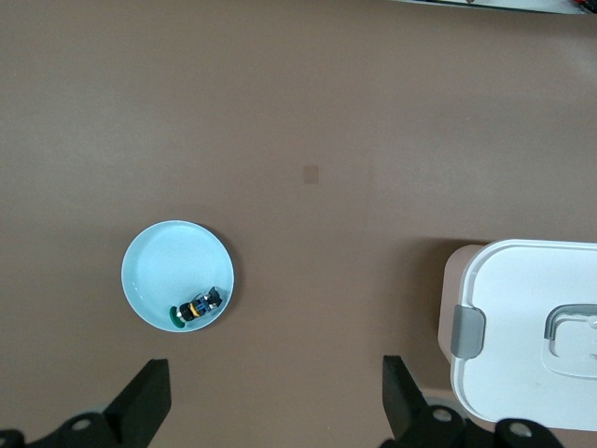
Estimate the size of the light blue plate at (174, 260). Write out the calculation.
True size ≈ 18.5 cm
Edges: (121, 276), (233, 276)
Size in pixels = 233 - 121 = 112 px
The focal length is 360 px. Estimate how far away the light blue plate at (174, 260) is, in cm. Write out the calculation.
Distance from the camera = focal length × true size / size in pixels = 360 × 18.5 / 112 = 59.5 cm
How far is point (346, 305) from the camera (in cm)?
60.3
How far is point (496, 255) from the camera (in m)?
0.44
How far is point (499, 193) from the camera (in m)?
0.58
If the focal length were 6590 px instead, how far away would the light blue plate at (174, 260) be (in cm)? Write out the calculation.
Distance from the camera = focal length × true size / size in pixels = 6590 × 18.5 / 112 = 1088.5 cm
